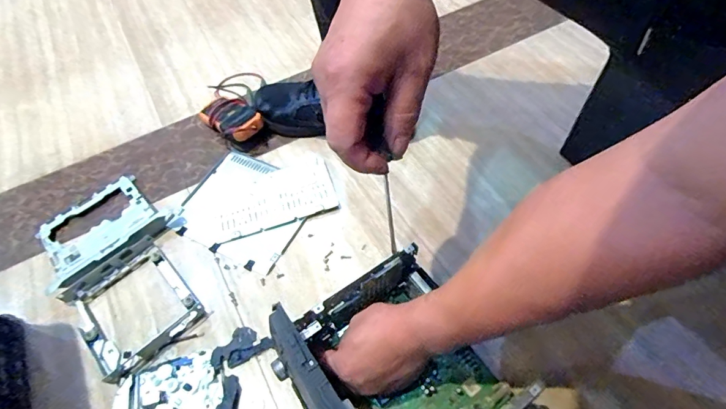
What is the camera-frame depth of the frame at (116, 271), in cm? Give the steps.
Opposite edges: (85, 344), (180, 274)
Real size across the view ~ 14.8 cm
Size in the image = sqrt((180 - 85)**2 + (344 - 274)**2) = 118 px
Focal length ~ 410 px
Depth = focal length * real size / size in the image = 410 * 14.8 / 118 = 51.4 cm
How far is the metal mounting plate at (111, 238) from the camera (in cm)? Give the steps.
Opposite edges: (47, 291), (155, 207)
Real size across the view ~ 19.6 cm
Size in the image = sqrt((155 - 47)**2 + (291 - 207)**2) = 137 px
Depth = focal length * real size / size in the image = 410 * 19.6 / 137 = 58.7 cm
